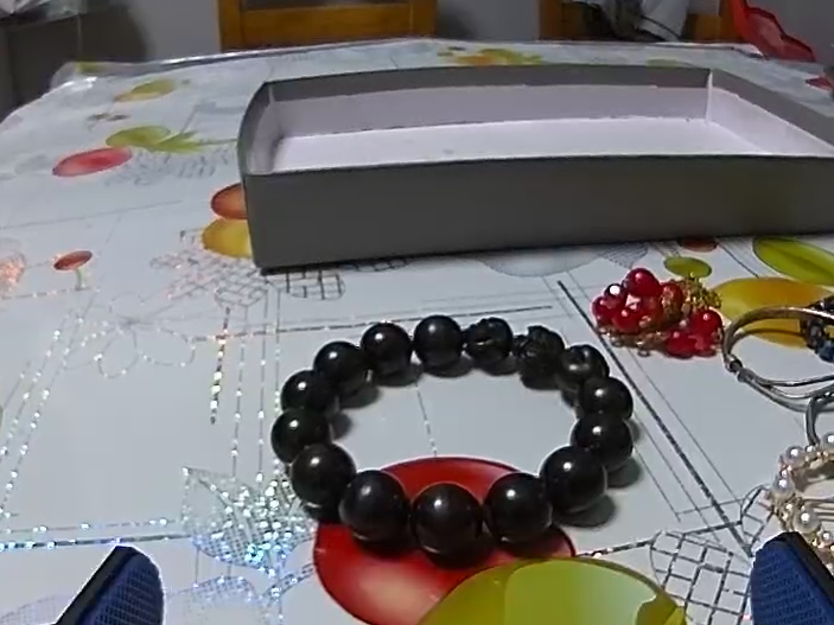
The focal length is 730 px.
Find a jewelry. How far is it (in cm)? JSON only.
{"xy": [446, 517], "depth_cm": 14.2}
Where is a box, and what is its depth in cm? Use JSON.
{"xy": [670, 180], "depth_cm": 27.1}
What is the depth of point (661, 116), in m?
0.456
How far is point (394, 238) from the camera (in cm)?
26.2
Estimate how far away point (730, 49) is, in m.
0.764
